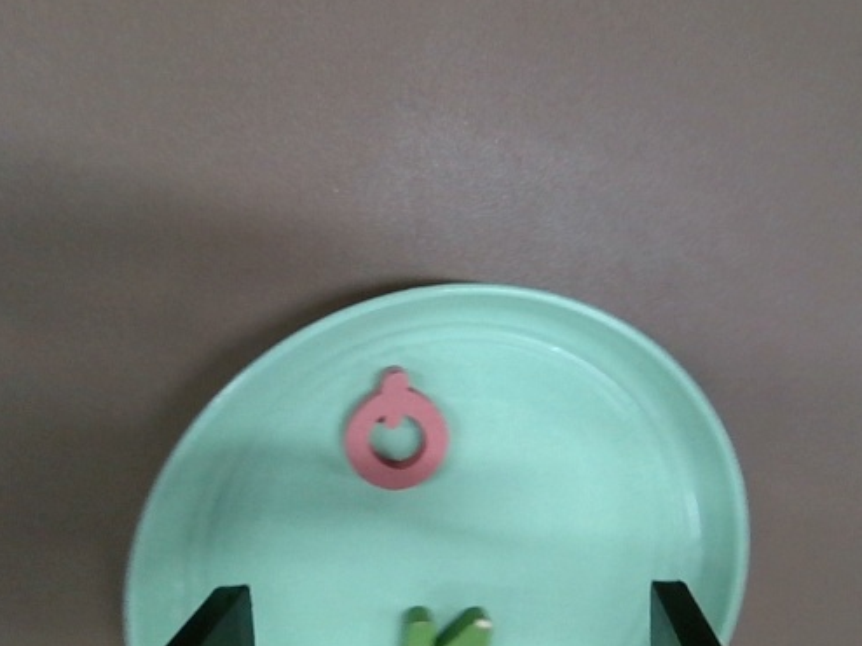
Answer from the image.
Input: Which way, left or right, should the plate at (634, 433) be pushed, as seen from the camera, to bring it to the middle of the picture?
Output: left
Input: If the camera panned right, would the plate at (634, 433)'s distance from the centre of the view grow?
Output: no
